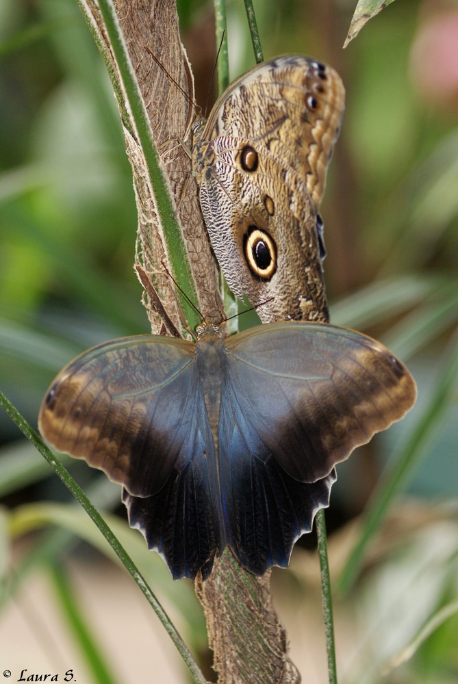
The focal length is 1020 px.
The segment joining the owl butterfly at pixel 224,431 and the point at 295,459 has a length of 0.033 m.
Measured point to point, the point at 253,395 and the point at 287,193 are 0.077 m apart.
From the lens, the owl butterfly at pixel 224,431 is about 0.371 m away.
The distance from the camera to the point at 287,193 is 0.384 m.
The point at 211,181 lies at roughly 0.379 m from the camera.
